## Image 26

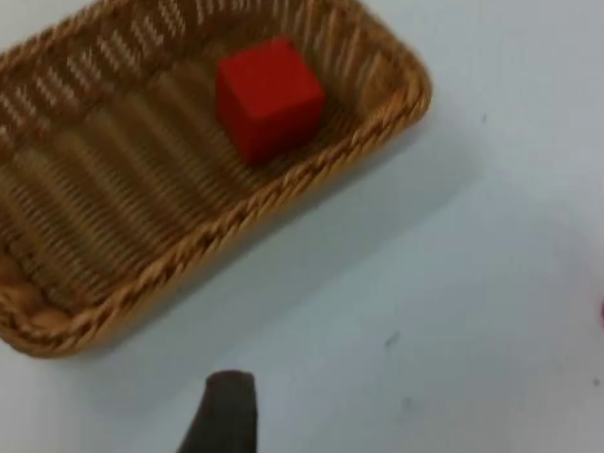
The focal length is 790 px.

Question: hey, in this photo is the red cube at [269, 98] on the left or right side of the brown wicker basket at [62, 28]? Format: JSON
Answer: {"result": "right"}

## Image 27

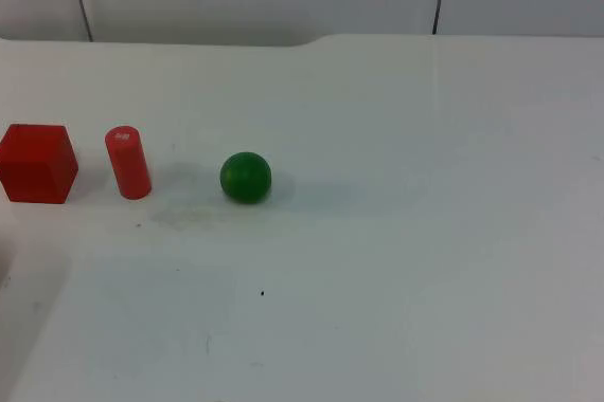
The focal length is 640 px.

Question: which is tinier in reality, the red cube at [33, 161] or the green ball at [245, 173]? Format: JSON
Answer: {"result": "green ball"}

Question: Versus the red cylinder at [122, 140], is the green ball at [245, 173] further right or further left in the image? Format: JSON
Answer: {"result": "right"}

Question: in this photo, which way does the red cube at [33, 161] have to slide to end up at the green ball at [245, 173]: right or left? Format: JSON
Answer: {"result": "right"}

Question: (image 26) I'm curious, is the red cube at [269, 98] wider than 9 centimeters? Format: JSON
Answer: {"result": false}

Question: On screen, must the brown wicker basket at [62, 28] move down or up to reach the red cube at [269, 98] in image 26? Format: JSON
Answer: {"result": "down"}

